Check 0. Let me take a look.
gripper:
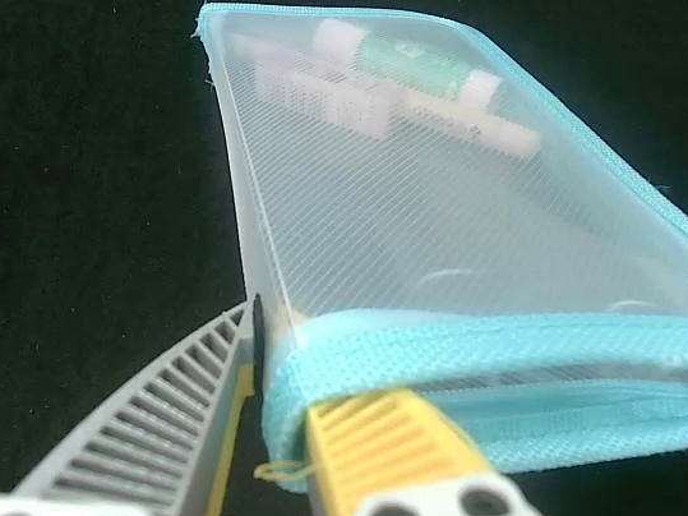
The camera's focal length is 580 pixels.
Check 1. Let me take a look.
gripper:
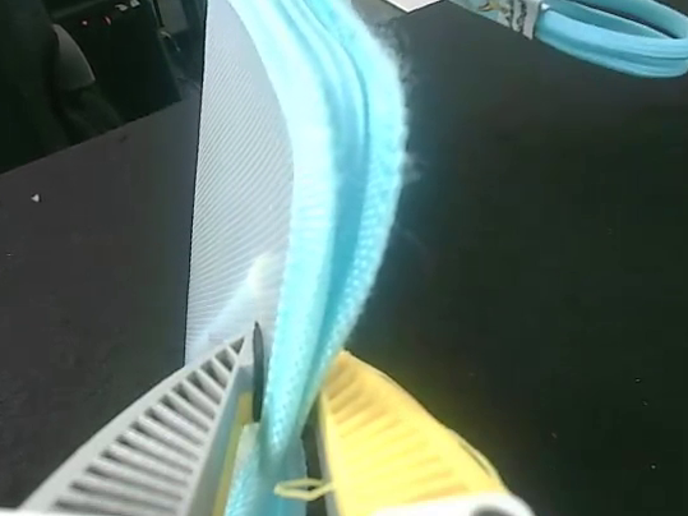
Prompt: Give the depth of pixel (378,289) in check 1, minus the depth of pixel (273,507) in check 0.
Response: 0.092 meters

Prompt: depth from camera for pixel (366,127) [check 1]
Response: 0.116 meters

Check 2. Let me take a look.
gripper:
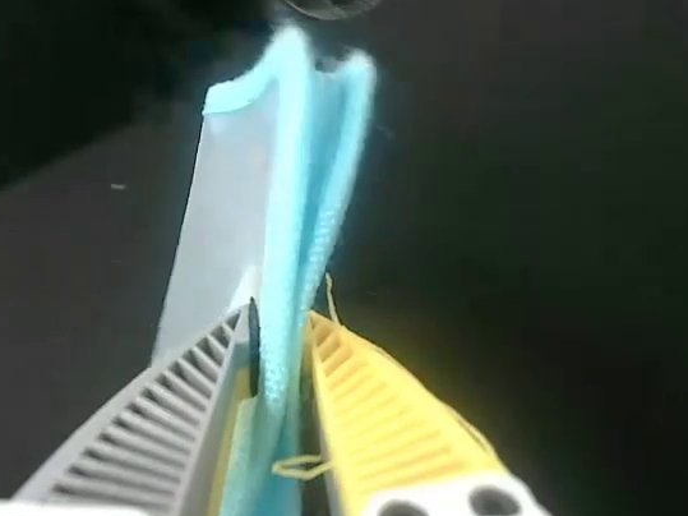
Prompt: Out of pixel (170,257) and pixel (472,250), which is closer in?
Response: pixel (472,250)

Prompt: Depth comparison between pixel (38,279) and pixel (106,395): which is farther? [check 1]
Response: pixel (38,279)

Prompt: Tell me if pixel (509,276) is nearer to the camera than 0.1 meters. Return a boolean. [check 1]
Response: false

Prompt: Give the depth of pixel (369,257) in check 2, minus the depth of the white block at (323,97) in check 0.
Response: 0.061 meters

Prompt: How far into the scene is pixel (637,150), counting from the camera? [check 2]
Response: 0.312 meters

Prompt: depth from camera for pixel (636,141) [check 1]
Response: 0.374 meters

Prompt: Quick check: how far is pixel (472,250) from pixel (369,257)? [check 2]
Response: 0.054 meters

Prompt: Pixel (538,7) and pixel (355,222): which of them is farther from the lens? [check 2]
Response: pixel (538,7)

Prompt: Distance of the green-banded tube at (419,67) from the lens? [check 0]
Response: 0.268 meters

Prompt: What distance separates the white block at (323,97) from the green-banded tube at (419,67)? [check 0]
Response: 0.050 meters

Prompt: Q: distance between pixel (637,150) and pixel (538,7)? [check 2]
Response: 0.141 meters

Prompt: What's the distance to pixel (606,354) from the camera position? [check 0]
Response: 0.131 meters

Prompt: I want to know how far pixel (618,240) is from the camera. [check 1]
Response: 0.327 meters

